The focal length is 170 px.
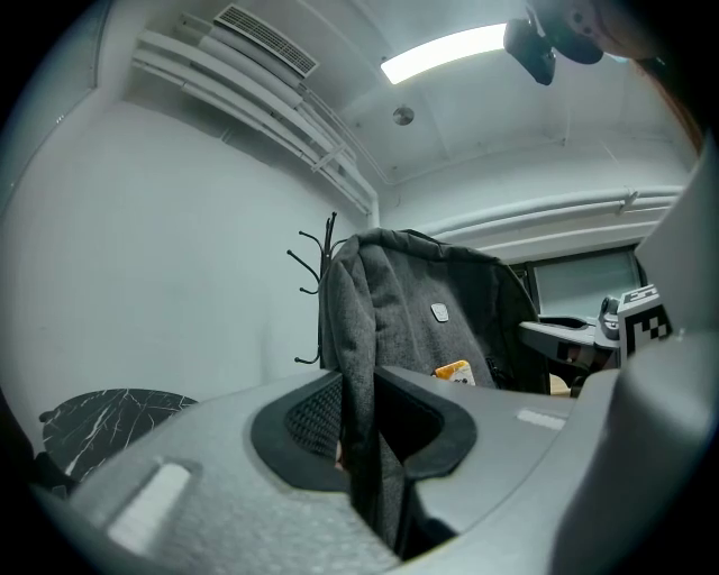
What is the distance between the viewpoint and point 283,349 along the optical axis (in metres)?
1.279

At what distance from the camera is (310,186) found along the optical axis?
5.726ft

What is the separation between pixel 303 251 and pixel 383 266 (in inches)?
62.30

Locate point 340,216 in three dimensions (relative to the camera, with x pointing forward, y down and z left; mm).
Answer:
(2139, -920, 230)

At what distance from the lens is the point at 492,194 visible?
1387mm

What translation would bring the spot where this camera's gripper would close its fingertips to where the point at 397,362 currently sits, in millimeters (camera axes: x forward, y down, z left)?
(13, 6, -22)

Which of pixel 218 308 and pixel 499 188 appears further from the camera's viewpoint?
pixel 499 188

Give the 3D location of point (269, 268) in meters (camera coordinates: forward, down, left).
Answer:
(1.284, -0.136, 0.727)

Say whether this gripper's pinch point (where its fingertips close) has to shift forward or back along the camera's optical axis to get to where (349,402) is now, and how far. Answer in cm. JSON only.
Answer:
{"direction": "back", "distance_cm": 1.8}

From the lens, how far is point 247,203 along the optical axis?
1160 mm

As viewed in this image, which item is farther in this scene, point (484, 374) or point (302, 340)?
point (302, 340)

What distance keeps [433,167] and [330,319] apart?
2569 mm

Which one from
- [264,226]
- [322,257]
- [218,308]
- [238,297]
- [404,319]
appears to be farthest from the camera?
[264,226]

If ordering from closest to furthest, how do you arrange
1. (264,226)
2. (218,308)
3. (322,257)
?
(322,257)
(218,308)
(264,226)

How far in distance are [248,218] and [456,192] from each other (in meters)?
2.115

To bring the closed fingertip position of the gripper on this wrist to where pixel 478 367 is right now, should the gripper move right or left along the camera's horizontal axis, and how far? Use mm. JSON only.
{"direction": "right", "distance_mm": 115}

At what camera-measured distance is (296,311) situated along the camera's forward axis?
4.727 feet

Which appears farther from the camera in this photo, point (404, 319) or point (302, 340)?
point (302, 340)

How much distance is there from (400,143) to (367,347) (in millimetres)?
2483

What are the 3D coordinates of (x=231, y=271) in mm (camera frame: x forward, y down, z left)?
(1038, -102, 896)

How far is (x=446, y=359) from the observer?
0.464ft

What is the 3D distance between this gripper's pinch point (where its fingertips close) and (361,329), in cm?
2.5

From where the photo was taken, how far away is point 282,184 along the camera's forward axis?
1.445 meters

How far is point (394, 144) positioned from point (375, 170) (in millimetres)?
422

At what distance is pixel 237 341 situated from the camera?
39.53 inches

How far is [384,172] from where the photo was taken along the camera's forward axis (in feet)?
6.674

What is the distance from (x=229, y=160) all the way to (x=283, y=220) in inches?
28.52
